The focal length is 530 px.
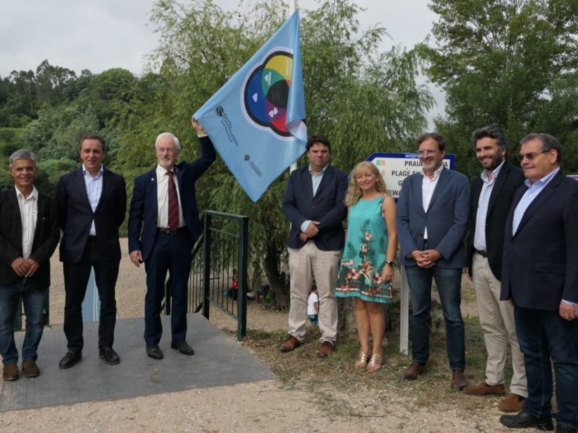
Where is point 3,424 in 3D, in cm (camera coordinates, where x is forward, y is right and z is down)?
(319, -177, 129)

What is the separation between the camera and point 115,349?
4639 mm

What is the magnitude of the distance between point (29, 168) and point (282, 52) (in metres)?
2.60

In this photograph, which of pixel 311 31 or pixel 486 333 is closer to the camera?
pixel 486 333

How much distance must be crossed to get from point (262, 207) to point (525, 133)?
395 inches

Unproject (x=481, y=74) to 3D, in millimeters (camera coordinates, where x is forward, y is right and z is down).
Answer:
(19048, 6844, -5044)

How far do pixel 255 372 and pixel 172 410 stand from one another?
88cm

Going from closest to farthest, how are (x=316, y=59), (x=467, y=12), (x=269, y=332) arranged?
(x=269, y=332) < (x=316, y=59) < (x=467, y=12)

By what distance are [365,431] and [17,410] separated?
2.25 metres

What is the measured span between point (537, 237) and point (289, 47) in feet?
10.1

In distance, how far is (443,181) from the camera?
154 inches

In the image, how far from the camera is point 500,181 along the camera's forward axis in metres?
3.58

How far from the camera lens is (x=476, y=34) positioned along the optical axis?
24.5m

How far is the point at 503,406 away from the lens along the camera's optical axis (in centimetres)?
354

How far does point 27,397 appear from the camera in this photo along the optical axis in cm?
356

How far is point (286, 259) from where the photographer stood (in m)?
11.8

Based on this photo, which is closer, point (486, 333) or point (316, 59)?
point (486, 333)

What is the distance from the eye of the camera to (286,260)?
12057 mm

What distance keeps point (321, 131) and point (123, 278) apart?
458 inches

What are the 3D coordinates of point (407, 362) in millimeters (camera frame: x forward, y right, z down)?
(4470, 996, 1227)

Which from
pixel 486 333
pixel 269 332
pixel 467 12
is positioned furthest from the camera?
pixel 467 12

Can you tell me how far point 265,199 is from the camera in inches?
419

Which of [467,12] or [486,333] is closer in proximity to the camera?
[486,333]
